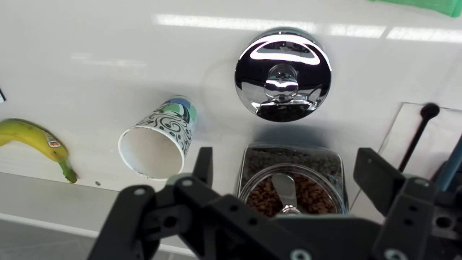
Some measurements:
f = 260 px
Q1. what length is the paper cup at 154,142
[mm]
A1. 115 mm

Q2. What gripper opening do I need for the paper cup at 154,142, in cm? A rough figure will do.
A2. 8 cm

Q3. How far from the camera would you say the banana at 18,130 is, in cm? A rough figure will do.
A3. 50 cm

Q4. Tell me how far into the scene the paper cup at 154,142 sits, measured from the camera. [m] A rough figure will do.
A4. 0.39 m

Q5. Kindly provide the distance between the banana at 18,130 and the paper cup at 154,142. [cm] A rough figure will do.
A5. 31 cm

